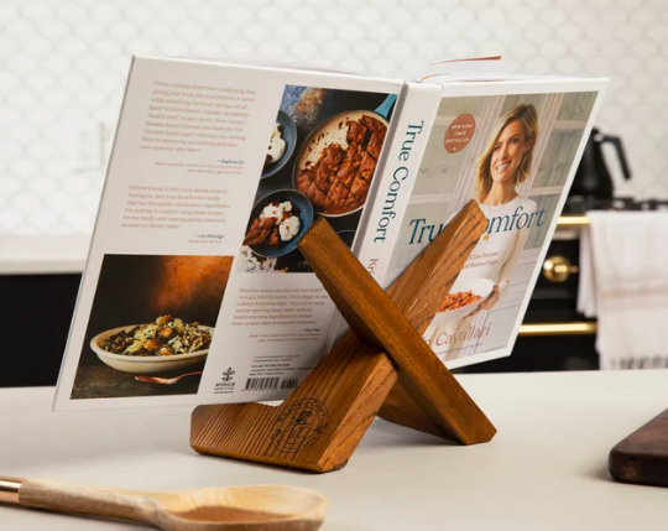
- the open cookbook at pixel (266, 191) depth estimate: 40 inches.
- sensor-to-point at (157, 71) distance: 37 inches.
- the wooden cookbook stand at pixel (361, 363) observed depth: 40 inches.
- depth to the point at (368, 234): 42 inches.
